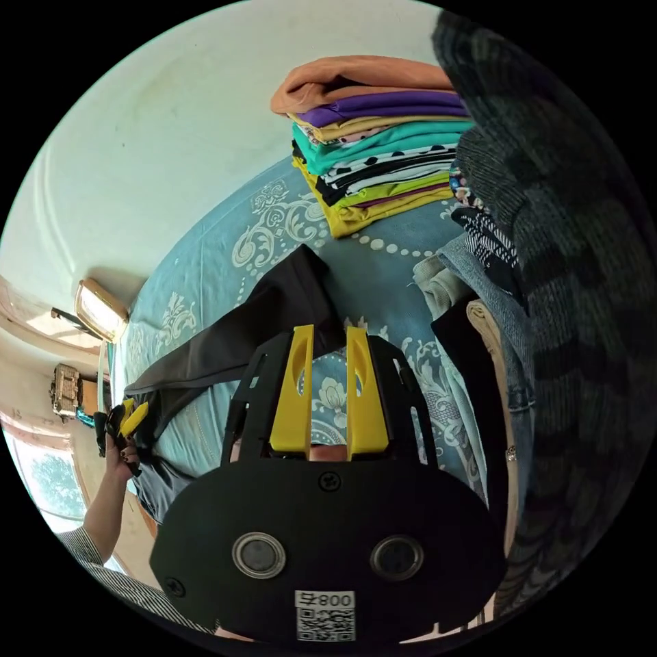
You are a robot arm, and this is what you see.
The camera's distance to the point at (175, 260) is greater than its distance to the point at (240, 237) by 12.4 cm.
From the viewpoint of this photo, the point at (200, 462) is 27.4 cm away.
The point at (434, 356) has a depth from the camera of 18.6 cm.
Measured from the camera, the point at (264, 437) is 6.0 cm away.
